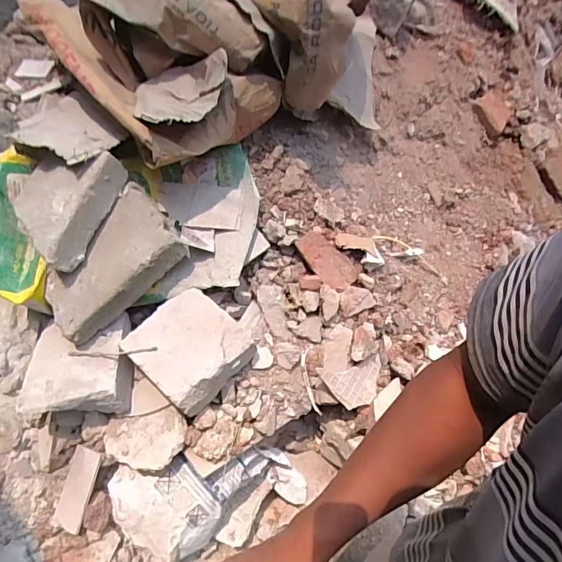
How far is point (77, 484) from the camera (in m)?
0.923
